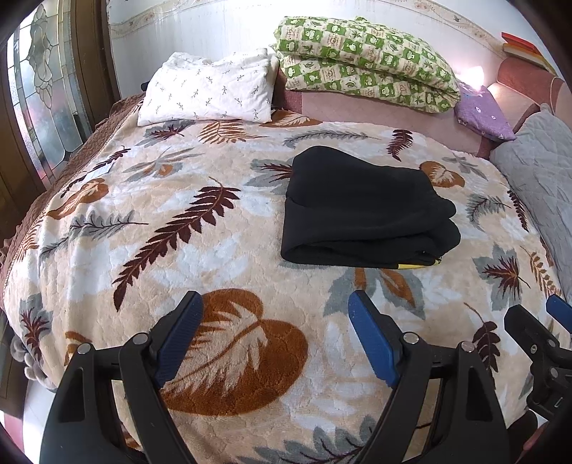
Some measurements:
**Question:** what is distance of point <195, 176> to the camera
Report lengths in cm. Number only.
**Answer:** 32.8

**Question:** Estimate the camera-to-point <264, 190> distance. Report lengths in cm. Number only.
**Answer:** 30.7

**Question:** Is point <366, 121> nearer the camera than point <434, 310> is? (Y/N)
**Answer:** N.

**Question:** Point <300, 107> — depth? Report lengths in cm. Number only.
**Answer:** 55.4

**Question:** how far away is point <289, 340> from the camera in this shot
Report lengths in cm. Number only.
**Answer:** 16.3

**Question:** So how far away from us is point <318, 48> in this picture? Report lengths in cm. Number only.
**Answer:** 35.8

